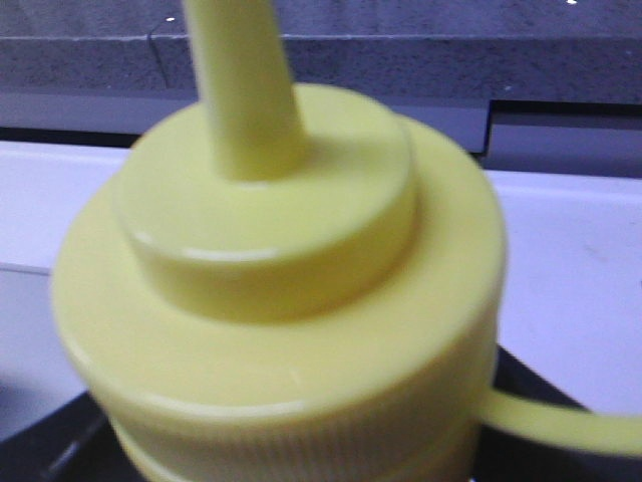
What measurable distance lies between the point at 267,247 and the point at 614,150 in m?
0.340

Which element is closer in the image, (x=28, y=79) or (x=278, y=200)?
(x=278, y=200)

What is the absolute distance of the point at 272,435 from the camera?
0.177 feet

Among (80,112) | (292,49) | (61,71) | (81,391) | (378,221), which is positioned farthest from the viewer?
(80,112)

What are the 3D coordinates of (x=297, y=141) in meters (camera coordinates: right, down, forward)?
(-0.003, -0.012, 0.066)

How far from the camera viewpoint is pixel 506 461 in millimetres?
71

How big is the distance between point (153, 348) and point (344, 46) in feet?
0.911

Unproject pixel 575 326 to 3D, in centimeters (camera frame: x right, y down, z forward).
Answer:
(12.9, 4.9, 25.1)

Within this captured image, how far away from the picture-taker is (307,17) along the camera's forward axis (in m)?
0.329

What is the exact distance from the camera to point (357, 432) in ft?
0.182

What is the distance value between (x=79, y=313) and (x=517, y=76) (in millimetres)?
288

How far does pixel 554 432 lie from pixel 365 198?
0.126 ft

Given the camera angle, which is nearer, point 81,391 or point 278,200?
point 278,200

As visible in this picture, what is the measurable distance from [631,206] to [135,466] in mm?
325

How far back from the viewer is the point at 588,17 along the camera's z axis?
0.285 metres

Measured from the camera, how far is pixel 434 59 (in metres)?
0.296

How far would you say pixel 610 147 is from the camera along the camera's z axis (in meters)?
0.326

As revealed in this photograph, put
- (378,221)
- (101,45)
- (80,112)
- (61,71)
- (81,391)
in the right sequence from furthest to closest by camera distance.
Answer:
(80,112), (61,71), (101,45), (81,391), (378,221)

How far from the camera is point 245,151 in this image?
0.063 meters

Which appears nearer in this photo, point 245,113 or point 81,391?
point 245,113

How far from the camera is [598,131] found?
1.057 feet

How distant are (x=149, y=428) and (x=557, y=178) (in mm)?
334

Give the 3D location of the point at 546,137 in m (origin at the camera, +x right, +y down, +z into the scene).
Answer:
(0.152, -0.062, 0.332)
